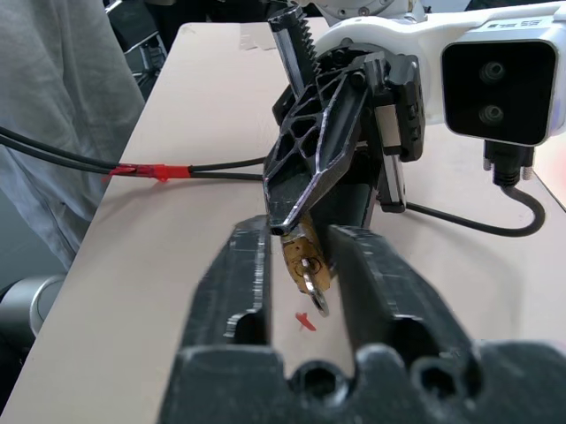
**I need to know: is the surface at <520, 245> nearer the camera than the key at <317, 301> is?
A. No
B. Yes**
A

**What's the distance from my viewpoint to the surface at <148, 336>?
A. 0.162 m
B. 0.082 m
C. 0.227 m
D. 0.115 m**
C

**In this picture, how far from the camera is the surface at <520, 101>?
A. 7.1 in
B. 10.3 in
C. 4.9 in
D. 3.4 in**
C

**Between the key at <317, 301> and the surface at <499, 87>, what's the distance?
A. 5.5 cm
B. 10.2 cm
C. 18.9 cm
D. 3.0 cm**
B

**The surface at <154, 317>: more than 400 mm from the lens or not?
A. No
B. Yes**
A

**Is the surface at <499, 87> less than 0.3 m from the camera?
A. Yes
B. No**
A

